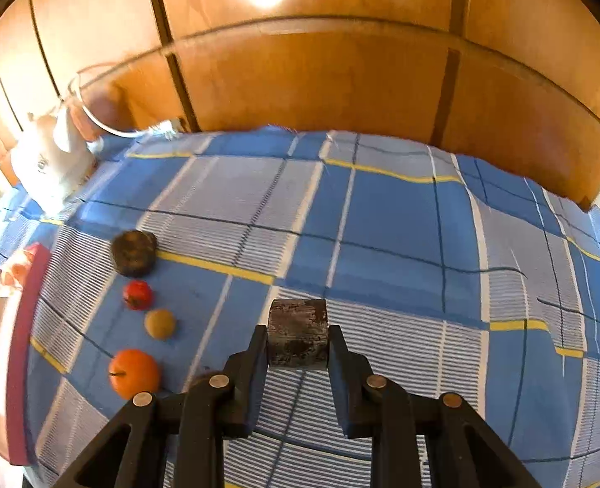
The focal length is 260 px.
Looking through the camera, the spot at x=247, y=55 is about 274 millimetres away.
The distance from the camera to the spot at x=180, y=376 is 154 millimetres.
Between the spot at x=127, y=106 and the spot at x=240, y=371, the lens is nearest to the spot at x=240, y=371.
